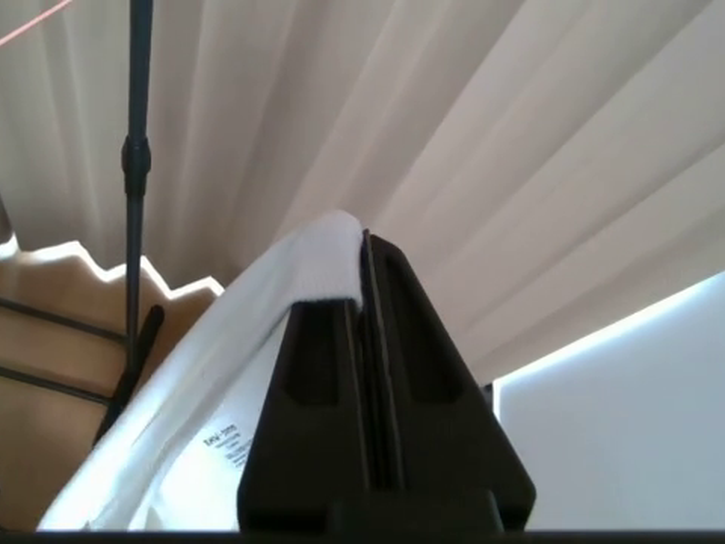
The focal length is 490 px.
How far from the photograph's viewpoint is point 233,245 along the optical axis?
46.70 inches

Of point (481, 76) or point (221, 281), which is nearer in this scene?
point (481, 76)

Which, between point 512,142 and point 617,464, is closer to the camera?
point 512,142

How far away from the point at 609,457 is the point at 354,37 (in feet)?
3.193

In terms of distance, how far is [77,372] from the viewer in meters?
1.145

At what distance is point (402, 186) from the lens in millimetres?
904

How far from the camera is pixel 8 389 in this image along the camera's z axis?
1.065 meters

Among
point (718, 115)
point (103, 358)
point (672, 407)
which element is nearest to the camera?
point (718, 115)

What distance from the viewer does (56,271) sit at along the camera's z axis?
1.247m

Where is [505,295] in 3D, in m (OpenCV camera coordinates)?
(0.321, 0.054, 1.148)

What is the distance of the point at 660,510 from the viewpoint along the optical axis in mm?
941

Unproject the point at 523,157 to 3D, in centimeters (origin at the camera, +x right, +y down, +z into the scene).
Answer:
(25.6, -18.3, 81.3)

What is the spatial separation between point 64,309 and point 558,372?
1.291 m

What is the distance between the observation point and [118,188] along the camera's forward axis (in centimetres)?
103.7

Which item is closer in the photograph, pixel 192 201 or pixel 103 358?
pixel 192 201

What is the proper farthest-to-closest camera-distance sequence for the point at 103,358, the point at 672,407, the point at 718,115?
1. the point at 103,358
2. the point at 672,407
3. the point at 718,115

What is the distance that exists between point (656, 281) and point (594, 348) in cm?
26.0

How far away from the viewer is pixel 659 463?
97.2 centimetres

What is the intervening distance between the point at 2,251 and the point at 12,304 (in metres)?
0.167

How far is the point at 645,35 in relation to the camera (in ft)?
2.058

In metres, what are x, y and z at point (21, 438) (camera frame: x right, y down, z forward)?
(-0.768, 0.378, 1.029)

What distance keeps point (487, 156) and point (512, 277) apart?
34.9 cm

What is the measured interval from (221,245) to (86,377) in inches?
18.27
